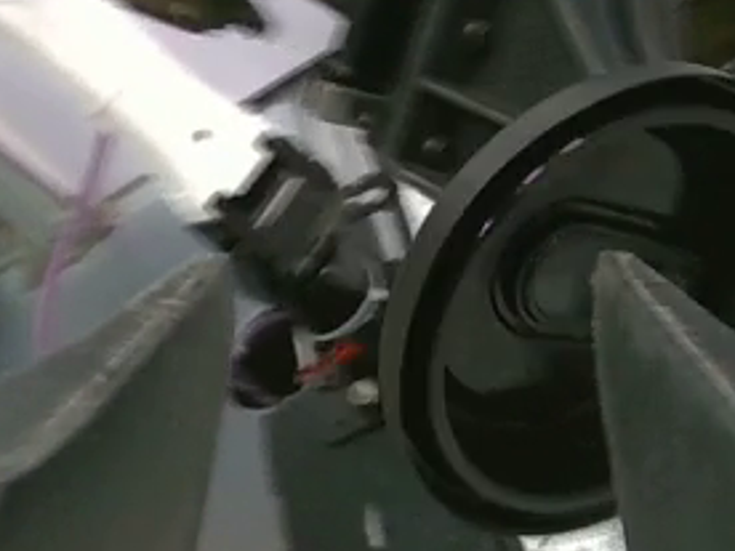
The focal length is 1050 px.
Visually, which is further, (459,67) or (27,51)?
(27,51)

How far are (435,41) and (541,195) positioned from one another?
8.0 cm

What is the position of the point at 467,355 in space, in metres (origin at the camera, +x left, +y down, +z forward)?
(-0.017, 0.013, 0.181)

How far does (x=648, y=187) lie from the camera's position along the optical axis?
0.188 m

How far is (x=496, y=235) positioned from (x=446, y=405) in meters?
0.030

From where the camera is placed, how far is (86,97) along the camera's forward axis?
1.893 ft

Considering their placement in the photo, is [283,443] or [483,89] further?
[283,443]

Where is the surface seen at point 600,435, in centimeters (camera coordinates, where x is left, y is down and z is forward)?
(-4.3, 2.9, 19.5)

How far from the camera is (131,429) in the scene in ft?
0.341

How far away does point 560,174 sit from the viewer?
164 millimetres

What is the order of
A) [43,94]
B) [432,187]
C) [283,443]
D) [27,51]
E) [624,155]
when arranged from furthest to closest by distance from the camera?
[43,94], [283,443], [27,51], [432,187], [624,155]

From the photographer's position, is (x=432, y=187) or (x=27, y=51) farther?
(x=27, y=51)

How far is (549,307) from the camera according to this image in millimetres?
186

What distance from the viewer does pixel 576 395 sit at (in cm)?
19.7

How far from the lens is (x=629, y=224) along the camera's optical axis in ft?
0.624

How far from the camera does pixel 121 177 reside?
3.236ft

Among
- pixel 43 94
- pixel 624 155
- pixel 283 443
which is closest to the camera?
pixel 624 155

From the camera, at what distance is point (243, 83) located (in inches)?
37.51

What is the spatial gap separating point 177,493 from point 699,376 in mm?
60

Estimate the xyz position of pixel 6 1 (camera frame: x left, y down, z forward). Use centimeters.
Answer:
(19.0, -14.5, 54.7)

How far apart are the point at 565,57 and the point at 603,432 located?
81 millimetres

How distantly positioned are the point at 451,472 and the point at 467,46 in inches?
4.19

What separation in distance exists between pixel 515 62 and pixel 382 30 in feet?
0.120
